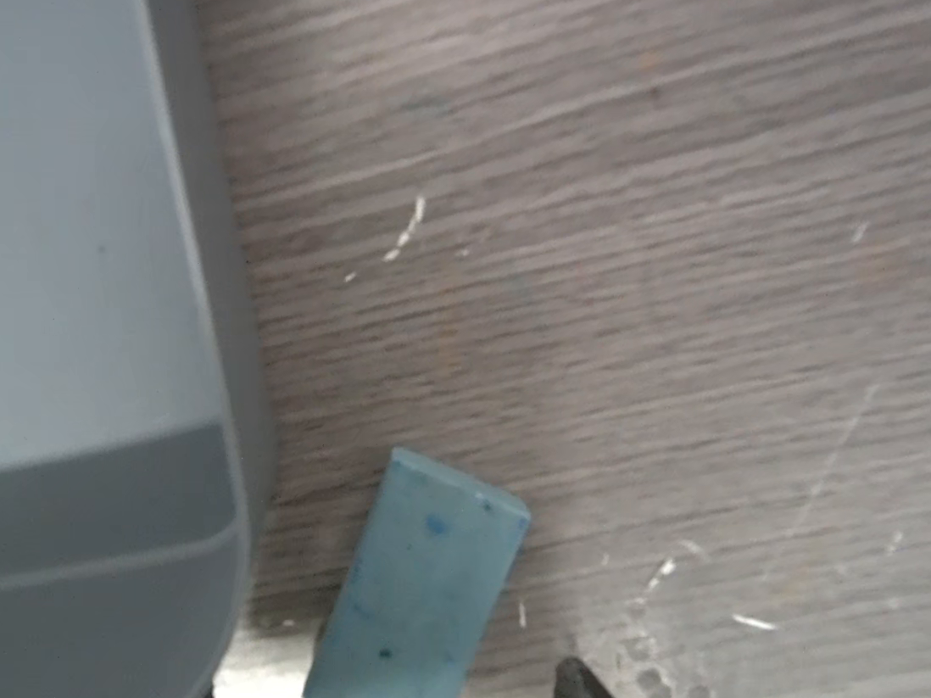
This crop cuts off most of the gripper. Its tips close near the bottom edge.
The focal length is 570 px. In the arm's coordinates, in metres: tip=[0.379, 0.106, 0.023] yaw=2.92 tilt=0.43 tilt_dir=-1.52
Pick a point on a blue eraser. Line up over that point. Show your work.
Blue eraser: pixel (418, 598)
Where the gripper would land: (404, 670)
Gap right in the image ≈ 0.002 m
Gap up in the image ≈ 0.013 m
Image right, in the arm's axes = (cos(yaw), sin(yaw)) = (cos(2.92), sin(2.92)) = (-0.976, 0.220)
Image up, in the arm's axes = (-sin(yaw), cos(yaw)) = (-0.220, -0.976)
Move = gap right · image right + gap up · image up = 0.002 · (-0.976, 0.220) + 0.013 · (-0.220, -0.976) = (-0.005, -0.012) m
Goal = tip + move = (0.379, 0.106) + (-0.005, -0.012) = (0.374, 0.094) m
Distance to move = √((-0.005)² + (-0.012)²) = 0.013 m
Lined up before the move (within 0.02 m)? 0.013 < 0.02, so yes
